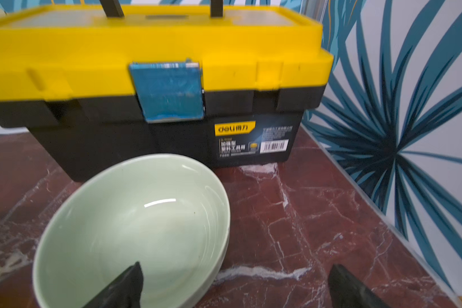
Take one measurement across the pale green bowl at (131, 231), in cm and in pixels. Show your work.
True size: about 15.1 cm
Opposite edges: (45, 228), (224, 258)
Apparent size = sqrt((224 - 45)^2 + (258 - 228)^2) = 181 px
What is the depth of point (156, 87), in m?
0.190
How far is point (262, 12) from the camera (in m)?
0.255
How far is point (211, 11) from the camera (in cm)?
22.2
